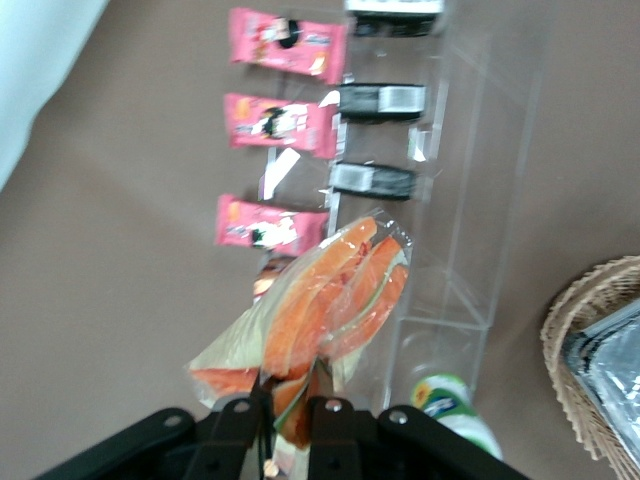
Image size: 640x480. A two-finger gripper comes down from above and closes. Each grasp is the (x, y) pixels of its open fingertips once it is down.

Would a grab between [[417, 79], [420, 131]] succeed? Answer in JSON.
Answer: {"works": true}

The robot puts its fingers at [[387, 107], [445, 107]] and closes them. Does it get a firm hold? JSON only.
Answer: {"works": false, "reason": "finger_hits_object"}

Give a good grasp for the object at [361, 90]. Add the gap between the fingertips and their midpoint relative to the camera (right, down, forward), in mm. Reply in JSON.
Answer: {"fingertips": [[379, 137], [381, 76]], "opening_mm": 52, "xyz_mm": [50, -120, 347]}

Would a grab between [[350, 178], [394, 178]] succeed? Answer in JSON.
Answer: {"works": false, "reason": "too_narrow"}

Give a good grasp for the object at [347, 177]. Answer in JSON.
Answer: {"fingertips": [[367, 207], [376, 152]]}

